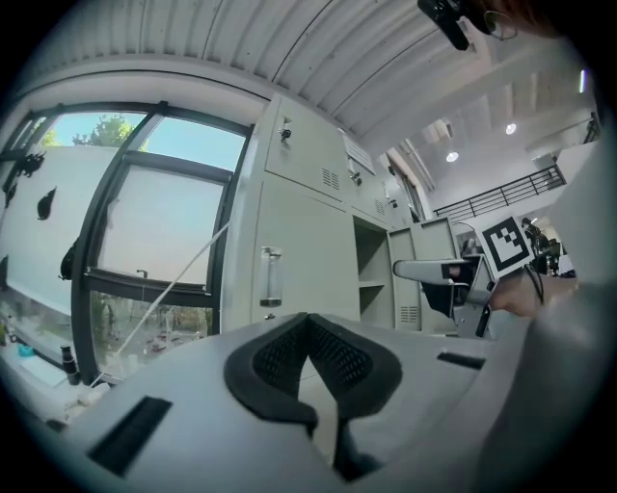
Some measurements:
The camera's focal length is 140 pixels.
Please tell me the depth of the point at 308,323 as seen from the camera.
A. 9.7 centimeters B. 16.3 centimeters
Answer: A
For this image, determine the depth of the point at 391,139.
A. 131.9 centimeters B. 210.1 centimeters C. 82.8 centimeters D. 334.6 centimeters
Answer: A
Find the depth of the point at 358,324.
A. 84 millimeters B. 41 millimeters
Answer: A
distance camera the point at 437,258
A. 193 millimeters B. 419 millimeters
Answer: B
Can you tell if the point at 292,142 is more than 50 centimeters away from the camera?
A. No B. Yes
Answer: A
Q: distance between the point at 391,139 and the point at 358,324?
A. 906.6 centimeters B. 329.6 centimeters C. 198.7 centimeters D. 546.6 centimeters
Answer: C
